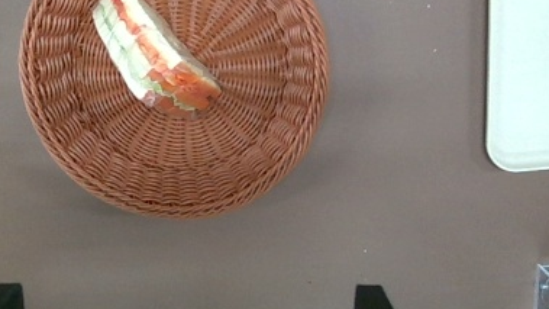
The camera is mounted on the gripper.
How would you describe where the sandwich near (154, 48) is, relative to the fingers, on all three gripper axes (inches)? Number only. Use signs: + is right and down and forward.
-2.1, -2.1, +12.7

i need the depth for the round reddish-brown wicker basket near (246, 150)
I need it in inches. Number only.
22.9

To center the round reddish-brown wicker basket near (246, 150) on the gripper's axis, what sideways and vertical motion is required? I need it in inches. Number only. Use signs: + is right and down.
+1.0, +2.2

